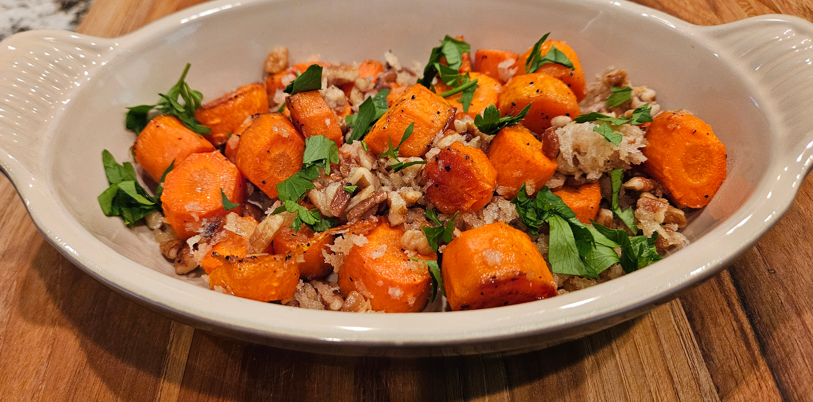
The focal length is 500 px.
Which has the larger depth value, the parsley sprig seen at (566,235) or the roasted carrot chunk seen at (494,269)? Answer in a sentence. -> When the parsley sprig seen at (566,235) and the roasted carrot chunk seen at (494,269) are compared by camera distance, the farther is the parsley sprig.
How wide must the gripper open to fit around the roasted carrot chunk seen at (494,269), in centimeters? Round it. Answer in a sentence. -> Edge to edge, the roasted carrot chunk seen at (494,269) spans 3 centimeters.
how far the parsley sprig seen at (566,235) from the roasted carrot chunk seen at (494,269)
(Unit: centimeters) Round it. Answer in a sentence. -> The distance from the parsley sprig seen at (566,235) to the roasted carrot chunk seen at (494,269) is 4 centimeters.
